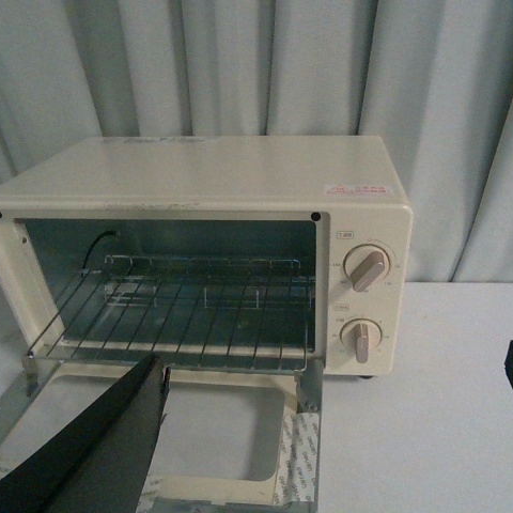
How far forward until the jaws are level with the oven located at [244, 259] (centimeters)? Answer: 39.5 centimeters.
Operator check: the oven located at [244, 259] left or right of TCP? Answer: Left.
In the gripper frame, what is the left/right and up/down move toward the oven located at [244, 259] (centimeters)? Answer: 6.0 centimeters to the left / 19.9 centimeters down.
